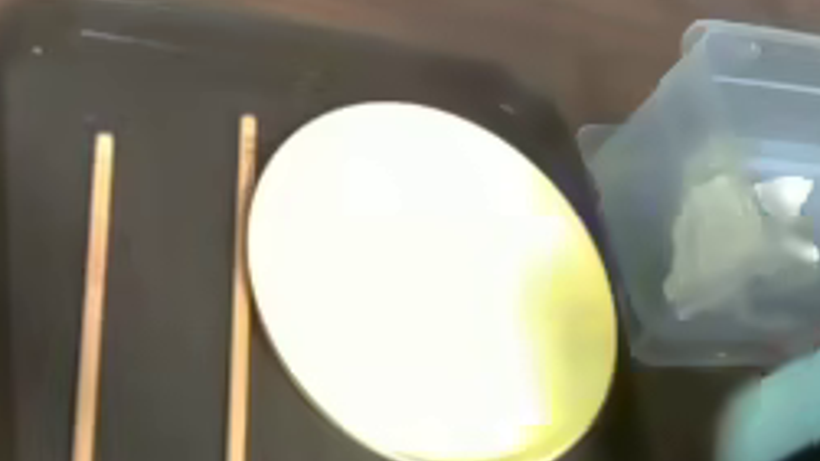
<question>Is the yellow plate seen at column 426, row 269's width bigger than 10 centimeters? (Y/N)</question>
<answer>Y</answer>
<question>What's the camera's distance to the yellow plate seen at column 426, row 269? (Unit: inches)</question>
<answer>19.4</answer>
